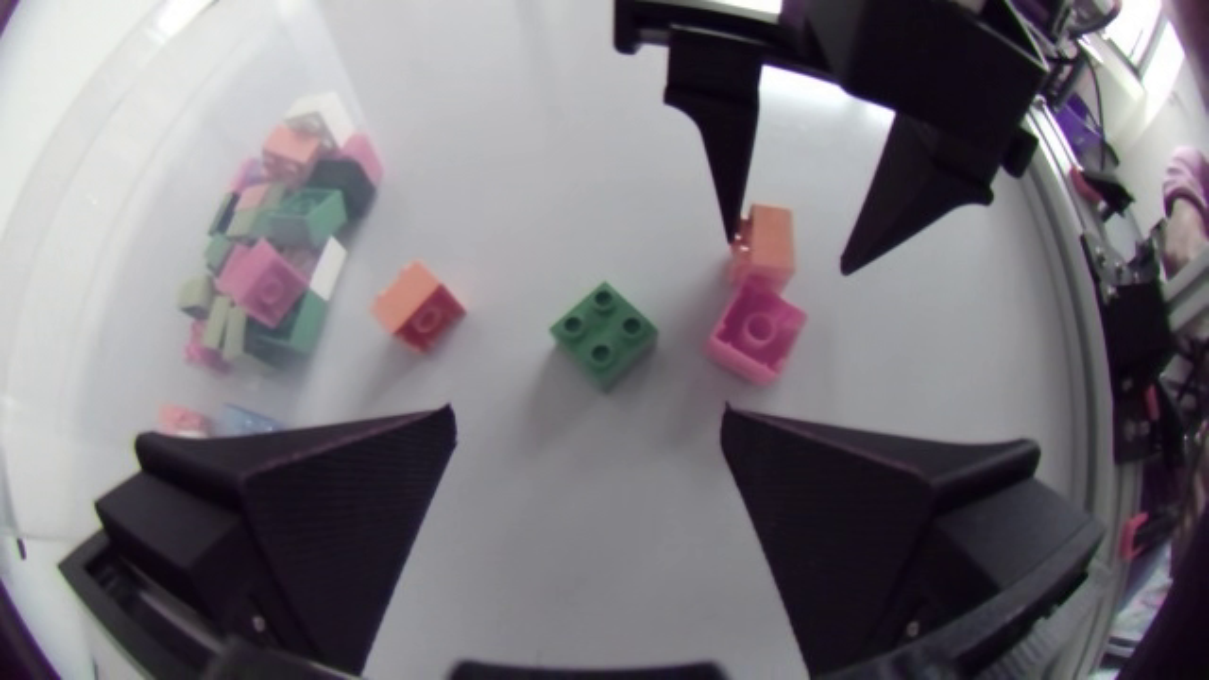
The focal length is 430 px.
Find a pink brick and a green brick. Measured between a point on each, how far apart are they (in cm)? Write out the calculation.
Pink brick: pixel (752, 339), depth ≈ 15.8 cm
Green brick: pixel (607, 333), depth ≈ 16.6 cm
Offset across the image ≈ 5.7 cm
Depth offset = 16.6 - 15.8 = 0.8 cm
Straight-line distance = √(offset across the image² + depth offset²) = √(5.7² + 0.8²) = 5.8 cm
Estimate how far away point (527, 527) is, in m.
0.16
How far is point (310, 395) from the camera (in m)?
0.19
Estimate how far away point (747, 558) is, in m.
0.14
